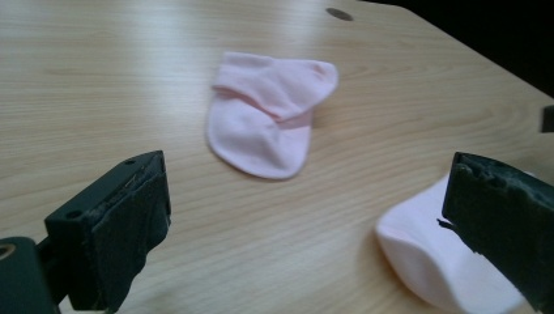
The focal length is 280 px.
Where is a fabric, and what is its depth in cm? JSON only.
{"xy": [451, 276], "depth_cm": 14.0}
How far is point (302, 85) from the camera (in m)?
0.214
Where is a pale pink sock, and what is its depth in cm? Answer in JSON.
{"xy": [269, 89], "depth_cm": 21.0}
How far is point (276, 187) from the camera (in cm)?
17.4
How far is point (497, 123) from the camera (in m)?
0.328
